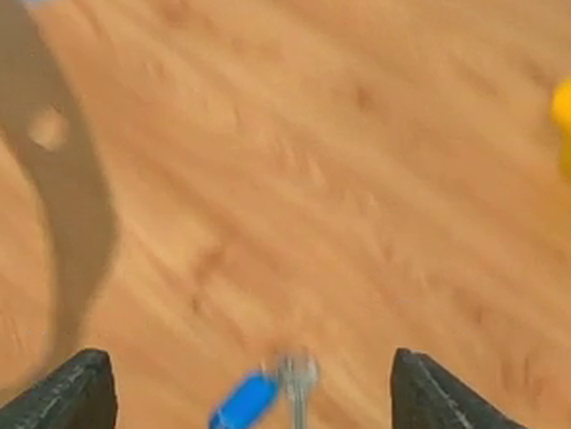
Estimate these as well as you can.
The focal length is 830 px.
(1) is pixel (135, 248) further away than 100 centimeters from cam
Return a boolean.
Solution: False
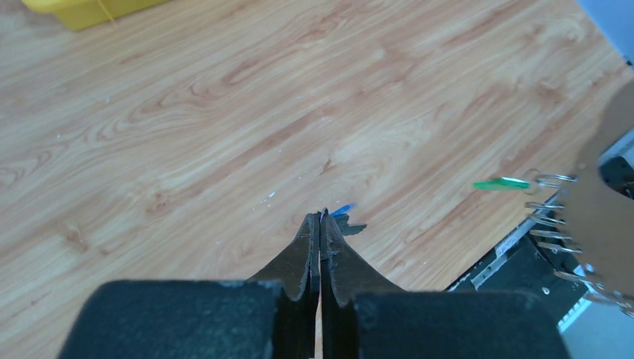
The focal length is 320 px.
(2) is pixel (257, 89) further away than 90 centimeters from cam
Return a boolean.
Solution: False
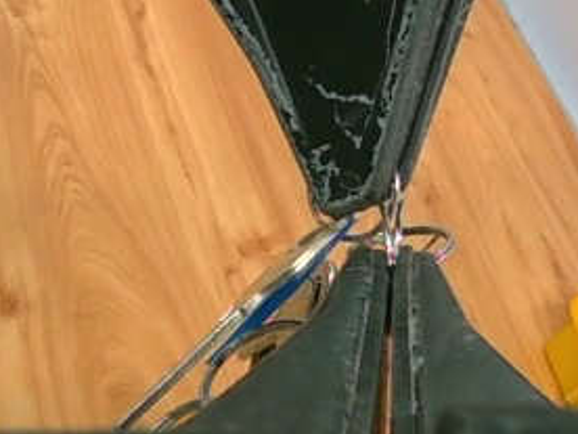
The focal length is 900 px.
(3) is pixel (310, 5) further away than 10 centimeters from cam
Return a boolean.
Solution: True
